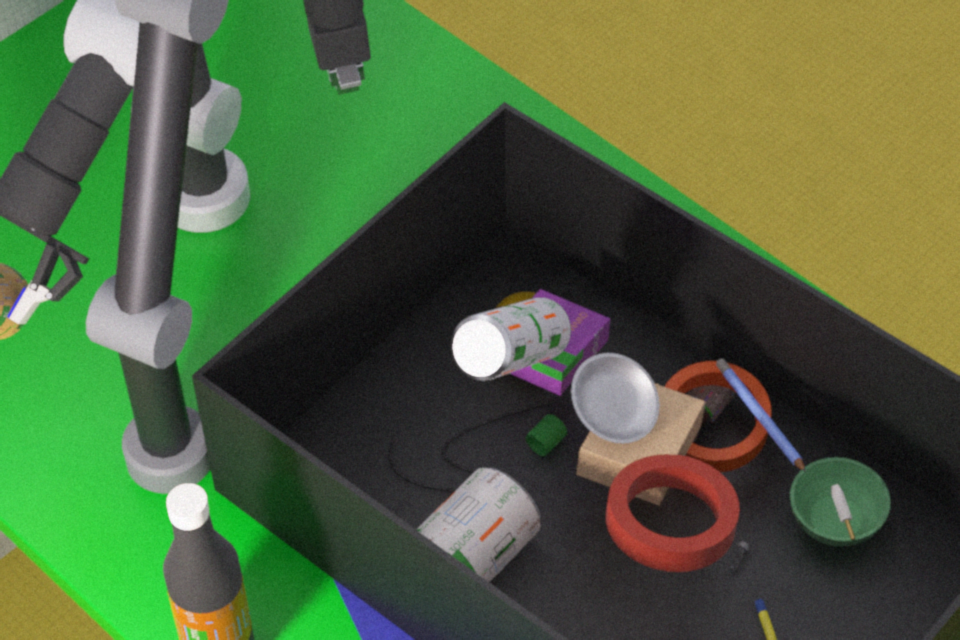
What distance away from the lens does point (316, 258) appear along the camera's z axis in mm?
2074

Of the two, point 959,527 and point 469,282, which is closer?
point 959,527

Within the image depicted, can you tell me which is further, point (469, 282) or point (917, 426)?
point (469, 282)

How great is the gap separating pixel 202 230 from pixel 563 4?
1.46 metres

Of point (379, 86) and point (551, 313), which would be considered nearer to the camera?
point (551, 313)

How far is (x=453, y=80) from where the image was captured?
87.26 inches

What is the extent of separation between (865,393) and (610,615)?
0.954 feet

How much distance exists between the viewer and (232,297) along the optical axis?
80.55 inches

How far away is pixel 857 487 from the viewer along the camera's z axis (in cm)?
188.5

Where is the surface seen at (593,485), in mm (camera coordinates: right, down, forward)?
(100, 145, 1906)

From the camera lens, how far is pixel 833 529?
6.134 ft

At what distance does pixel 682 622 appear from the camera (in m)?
1.82

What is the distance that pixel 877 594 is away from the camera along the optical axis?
183.4 cm

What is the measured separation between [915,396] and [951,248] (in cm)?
133.9

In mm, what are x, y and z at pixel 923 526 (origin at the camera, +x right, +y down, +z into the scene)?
(383, 178, 1875)

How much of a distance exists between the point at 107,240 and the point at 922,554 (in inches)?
32.38

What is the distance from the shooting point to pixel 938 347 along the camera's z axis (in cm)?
299.9

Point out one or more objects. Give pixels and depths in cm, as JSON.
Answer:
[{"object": "bowl", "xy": [615, 398], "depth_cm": 183.6}]
